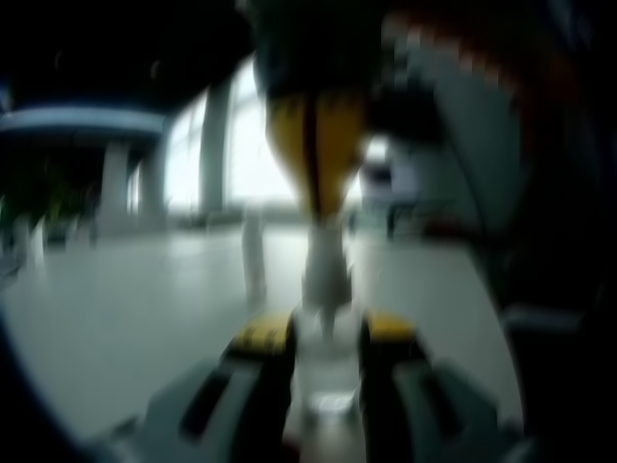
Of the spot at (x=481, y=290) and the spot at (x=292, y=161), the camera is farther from the spot at (x=481, y=290).
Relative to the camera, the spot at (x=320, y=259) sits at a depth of 8.3 cm.
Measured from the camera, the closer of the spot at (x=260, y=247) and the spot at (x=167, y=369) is the spot at (x=167, y=369).
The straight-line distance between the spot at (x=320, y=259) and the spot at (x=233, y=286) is 27.7 cm.
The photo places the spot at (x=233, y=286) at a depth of 31.9 cm.
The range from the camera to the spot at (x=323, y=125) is 7.5 cm.
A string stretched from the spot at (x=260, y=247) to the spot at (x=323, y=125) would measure 23.1 cm.
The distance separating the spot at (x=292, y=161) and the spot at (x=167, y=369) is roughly 17.0 cm.
